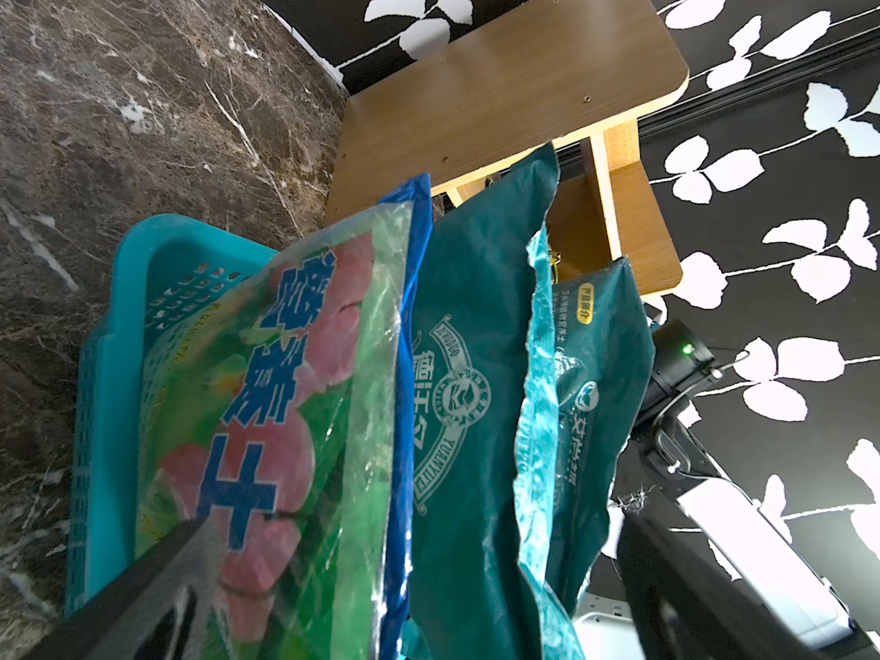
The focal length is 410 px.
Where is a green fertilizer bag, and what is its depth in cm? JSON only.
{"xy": [602, 327], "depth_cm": 24.6}
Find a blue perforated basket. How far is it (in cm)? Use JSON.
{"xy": [180, 261], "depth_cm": 21.6}
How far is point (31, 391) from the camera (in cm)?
22.2
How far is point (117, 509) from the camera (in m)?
0.153
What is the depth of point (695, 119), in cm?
85.4
